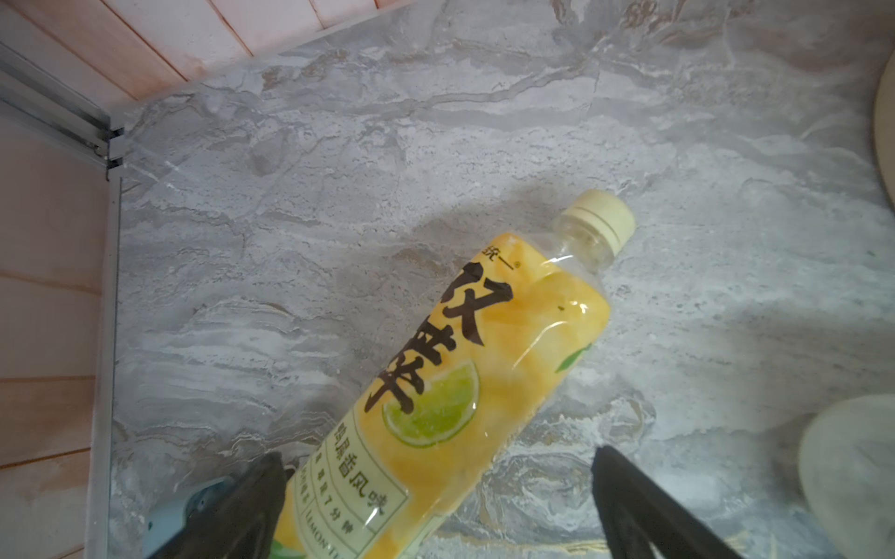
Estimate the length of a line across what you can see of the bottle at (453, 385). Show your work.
True span ≈ 5.6 cm
Edges: (404, 345), (514, 435)
Span in pixels = sqrt((514 - 404)^2 + (435 - 345)^2) = 142 px
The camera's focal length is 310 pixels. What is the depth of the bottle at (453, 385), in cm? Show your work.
Distance from the camera = focal length * true span / span in pixels = 310 * 5.6 / 142 = 12.2 cm
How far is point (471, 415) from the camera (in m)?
0.119
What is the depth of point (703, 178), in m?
0.176
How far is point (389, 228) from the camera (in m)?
0.203
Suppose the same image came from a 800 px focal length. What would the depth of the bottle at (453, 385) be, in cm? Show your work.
Distance from the camera = focal length * true span / span in pixels = 800 * 5.6 / 142 = 31.5 cm
